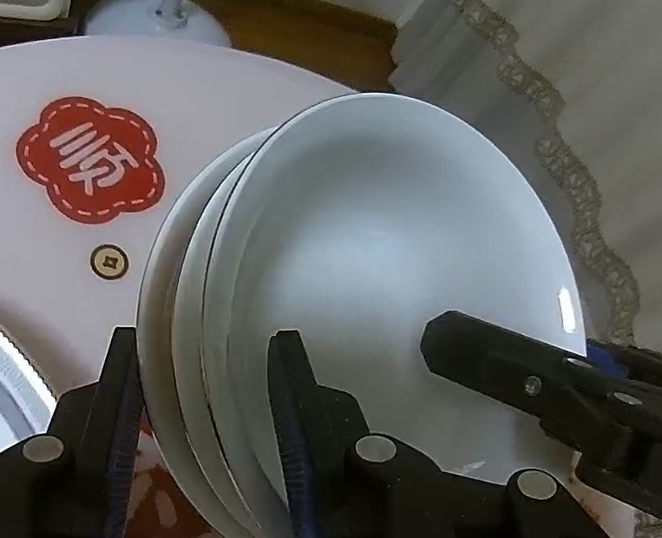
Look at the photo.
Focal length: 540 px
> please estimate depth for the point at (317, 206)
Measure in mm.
142 mm
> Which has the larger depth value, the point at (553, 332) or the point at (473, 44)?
the point at (473, 44)
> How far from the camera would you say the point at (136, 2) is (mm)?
1131 mm
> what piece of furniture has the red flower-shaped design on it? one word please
table
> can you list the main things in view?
there's a stack of white dishes, a pale table with a red design, a curtain and some black gripper parts.
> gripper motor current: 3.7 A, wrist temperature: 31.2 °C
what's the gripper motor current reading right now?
3.7 A
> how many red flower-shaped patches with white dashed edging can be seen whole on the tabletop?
just one
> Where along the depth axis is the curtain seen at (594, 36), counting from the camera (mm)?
965 mm
